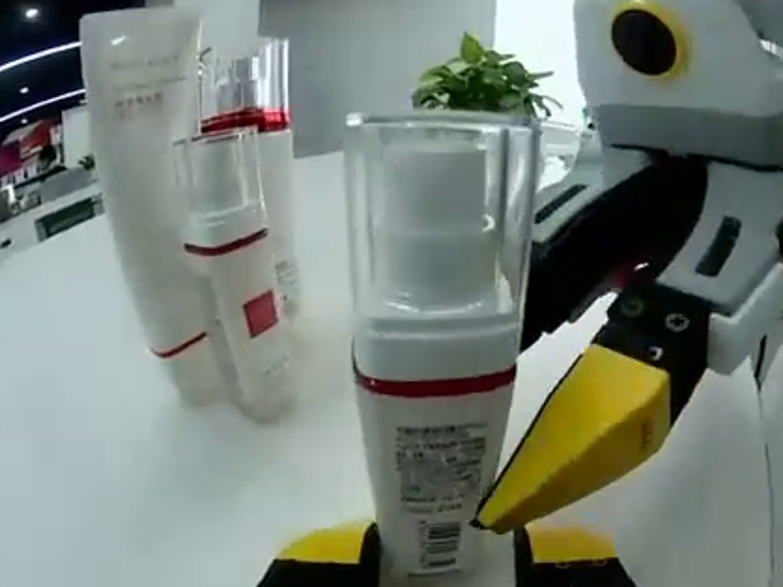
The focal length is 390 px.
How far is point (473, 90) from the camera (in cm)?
89.8
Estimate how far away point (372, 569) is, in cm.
8.5
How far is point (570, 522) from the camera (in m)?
0.124
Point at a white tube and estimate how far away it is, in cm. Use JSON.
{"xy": [440, 182], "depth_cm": 5.1}
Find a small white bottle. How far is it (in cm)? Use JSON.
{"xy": [227, 242], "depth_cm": 12.3}
